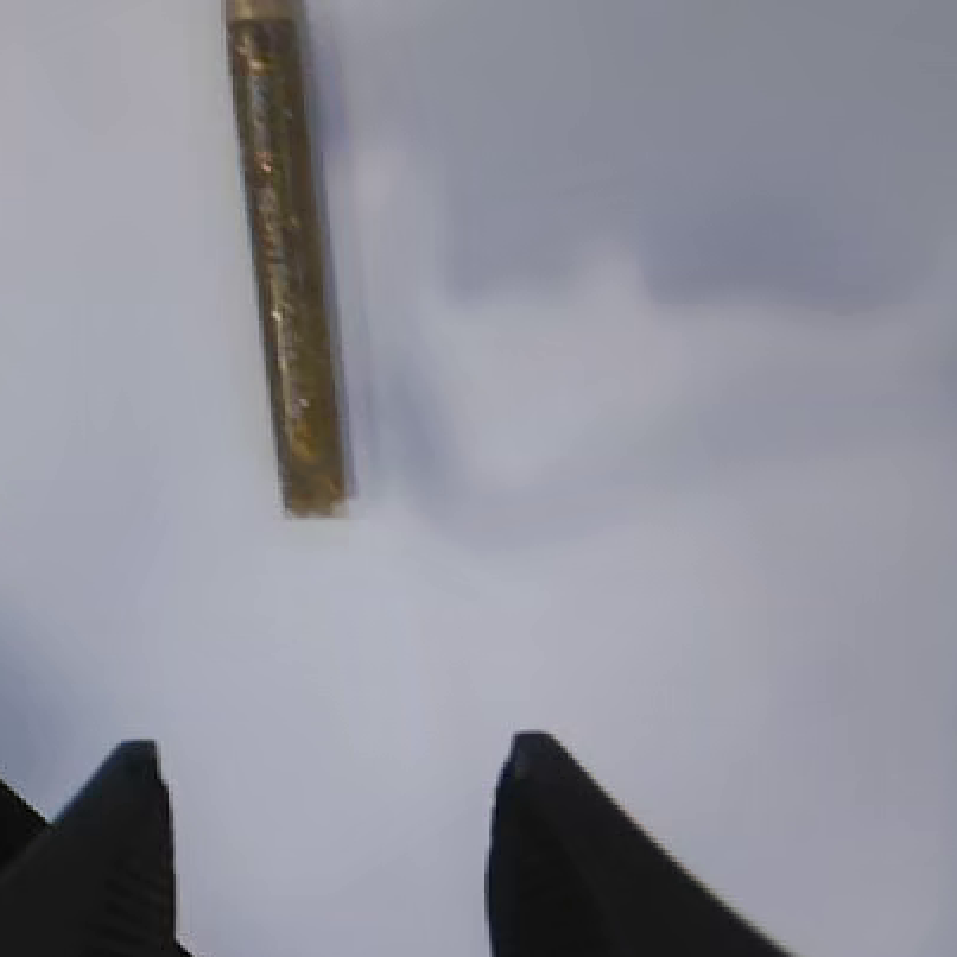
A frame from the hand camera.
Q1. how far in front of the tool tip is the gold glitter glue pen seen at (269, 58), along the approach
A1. about 14.3 cm

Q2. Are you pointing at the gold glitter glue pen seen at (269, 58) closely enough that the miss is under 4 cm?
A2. no

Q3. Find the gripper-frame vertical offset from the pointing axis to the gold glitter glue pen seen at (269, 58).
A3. 6.2 cm up

